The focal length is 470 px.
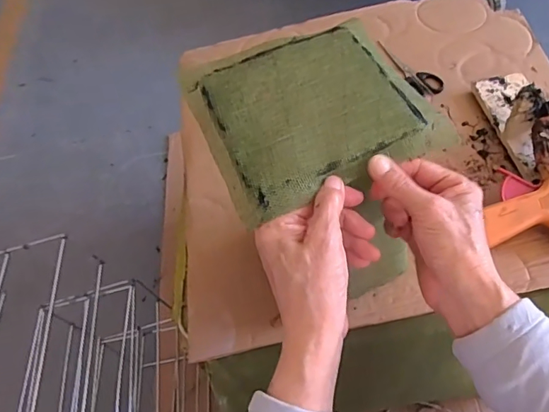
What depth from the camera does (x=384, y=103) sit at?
353mm

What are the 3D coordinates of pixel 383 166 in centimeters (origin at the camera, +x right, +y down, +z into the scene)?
(7.9, -2.8, 32.8)

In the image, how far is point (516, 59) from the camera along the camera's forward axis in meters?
0.685

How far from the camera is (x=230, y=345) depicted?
0.535 metres

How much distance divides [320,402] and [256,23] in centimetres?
136.0

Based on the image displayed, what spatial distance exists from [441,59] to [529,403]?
0.586 meters

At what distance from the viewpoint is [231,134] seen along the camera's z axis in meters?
0.366

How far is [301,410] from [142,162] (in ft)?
3.293

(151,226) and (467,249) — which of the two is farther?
(151,226)

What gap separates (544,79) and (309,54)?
1.515 feet

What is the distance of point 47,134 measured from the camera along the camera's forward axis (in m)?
1.272

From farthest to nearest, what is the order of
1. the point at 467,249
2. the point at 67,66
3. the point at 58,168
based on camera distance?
the point at 67,66 → the point at 58,168 → the point at 467,249

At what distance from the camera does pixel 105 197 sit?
113.8 cm

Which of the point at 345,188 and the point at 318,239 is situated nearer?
the point at 318,239

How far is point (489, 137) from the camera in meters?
0.614

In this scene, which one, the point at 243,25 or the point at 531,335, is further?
the point at 243,25

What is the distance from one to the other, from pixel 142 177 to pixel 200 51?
0.422 m

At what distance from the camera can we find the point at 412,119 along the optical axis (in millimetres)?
342

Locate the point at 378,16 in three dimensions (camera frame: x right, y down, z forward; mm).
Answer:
(183, -333, 798)

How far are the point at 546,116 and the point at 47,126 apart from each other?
1.177 metres

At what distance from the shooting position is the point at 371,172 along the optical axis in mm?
332

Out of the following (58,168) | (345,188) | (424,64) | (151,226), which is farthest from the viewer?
(58,168)

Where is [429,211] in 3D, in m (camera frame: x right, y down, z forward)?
(0.105, 0.004, 0.305)
